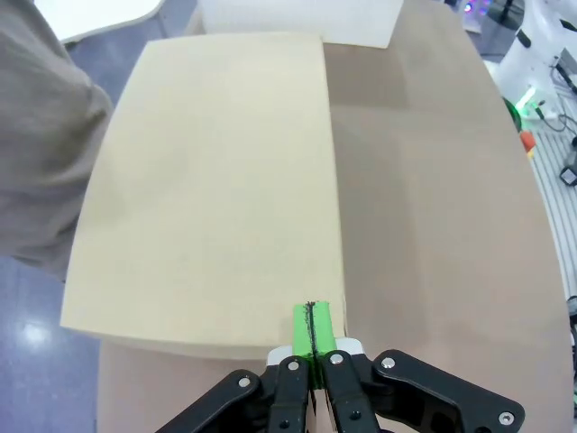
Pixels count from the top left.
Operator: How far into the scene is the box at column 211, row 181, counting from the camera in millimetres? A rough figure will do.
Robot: It's about 260 mm away.
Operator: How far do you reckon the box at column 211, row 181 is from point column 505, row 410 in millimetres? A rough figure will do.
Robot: ~245 mm
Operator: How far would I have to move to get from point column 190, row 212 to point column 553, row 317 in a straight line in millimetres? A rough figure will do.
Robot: That's roughly 458 mm.
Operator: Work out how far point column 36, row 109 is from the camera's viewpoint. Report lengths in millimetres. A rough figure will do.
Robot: Maybe 302 mm.
